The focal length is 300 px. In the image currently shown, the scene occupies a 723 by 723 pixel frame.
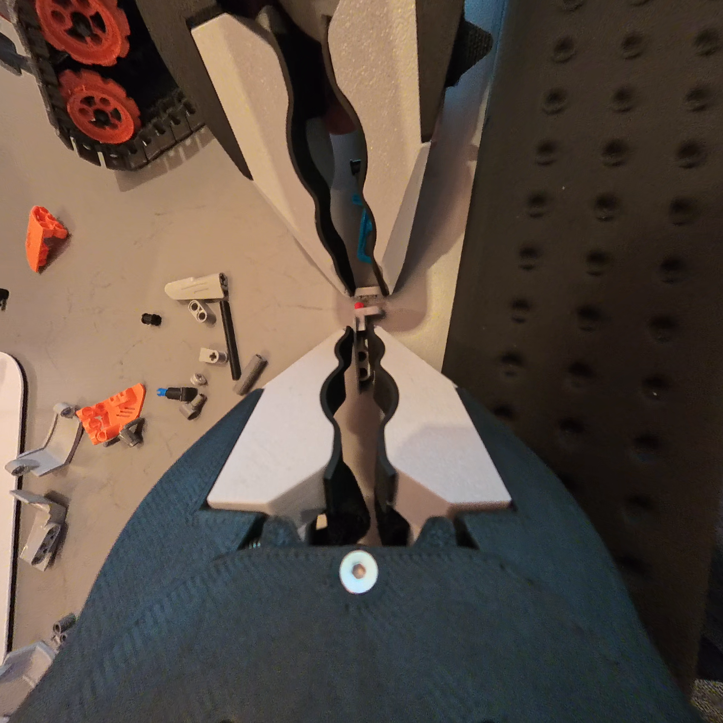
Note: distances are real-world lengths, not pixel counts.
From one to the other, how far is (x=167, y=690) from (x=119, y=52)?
25.7 centimetres

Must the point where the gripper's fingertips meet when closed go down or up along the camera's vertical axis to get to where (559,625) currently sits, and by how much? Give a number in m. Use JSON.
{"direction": "down", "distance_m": 0.053}

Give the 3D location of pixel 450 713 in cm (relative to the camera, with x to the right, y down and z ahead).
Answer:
(1.1, 4.3, 3.7)

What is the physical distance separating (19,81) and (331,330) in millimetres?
338

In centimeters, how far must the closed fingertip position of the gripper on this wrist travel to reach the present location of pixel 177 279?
12.7

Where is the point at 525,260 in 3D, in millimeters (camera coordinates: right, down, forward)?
(66, -40, 122)

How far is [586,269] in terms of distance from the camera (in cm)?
11.6

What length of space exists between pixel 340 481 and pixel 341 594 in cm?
10.6

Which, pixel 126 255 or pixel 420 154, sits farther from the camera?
pixel 126 255

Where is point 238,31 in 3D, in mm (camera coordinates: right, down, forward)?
(-36, -97, 89)

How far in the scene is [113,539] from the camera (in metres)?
0.188

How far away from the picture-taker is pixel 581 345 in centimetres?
11.5

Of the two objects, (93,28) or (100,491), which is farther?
(100,491)

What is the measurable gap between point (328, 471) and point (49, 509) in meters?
0.232

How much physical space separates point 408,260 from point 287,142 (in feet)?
0.243

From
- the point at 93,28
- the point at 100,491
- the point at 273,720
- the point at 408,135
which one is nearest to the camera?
the point at 273,720

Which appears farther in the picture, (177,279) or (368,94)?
(177,279)

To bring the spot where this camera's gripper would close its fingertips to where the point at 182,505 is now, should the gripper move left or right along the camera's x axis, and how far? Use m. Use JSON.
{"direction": "left", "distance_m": 0.037}

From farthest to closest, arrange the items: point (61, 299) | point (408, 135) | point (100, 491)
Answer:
point (61, 299) > point (100, 491) > point (408, 135)

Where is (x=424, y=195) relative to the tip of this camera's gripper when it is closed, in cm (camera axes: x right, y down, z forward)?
(3.2, -6.9, 0.3)

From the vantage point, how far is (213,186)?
7.42 inches

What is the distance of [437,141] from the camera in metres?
0.155

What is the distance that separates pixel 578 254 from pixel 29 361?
340 millimetres

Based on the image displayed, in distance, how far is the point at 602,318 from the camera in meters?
0.114

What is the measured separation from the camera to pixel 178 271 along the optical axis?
0.190 metres

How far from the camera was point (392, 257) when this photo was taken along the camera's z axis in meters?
0.130

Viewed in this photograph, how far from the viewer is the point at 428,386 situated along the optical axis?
0.095m
